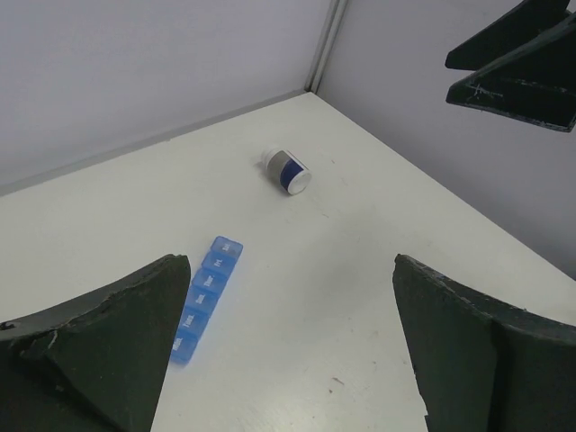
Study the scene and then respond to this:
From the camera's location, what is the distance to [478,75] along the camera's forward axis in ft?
0.802

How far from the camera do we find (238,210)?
55.2cm

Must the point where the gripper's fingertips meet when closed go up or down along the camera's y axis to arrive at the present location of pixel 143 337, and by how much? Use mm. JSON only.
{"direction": "down", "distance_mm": 18}

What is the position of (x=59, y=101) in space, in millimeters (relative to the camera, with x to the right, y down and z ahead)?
(-307, -159, 468)

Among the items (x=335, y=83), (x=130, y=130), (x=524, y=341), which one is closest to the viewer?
(x=524, y=341)

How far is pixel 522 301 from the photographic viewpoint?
57.6cm

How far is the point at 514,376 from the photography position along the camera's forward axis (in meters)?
0.067

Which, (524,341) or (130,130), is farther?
(130,130)

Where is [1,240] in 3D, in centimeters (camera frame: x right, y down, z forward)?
(-35.1, 2.6, 42.7)

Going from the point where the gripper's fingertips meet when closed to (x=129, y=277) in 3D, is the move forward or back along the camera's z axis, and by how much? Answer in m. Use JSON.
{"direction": "back", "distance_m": 0.038}

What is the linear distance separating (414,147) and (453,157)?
0.087 metres

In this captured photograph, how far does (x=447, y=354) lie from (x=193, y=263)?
0.414 meters

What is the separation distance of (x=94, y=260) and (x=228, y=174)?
249mm

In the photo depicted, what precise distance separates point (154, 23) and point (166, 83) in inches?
3.84

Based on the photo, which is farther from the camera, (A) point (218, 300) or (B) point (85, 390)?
(A) point (218, 300)

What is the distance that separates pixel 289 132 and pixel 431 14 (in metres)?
0.345

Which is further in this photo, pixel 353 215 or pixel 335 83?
pixel 335 83

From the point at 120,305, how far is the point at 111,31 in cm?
49.3

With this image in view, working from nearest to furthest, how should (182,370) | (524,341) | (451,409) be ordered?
(524,341) → (451,409) → (182,370)

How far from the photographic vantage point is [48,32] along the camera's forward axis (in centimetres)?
41.0

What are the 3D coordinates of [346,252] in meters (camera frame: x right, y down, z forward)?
(0.090, 0.051, 0.551)

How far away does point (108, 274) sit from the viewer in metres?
0.433

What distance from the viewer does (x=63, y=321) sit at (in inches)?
2.98

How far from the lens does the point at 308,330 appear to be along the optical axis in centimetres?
45.0

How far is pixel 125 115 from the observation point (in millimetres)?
557

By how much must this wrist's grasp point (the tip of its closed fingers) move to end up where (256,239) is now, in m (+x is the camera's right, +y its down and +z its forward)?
(-0.047, 0.012, 0.375)

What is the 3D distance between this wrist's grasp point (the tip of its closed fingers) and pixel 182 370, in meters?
0.300
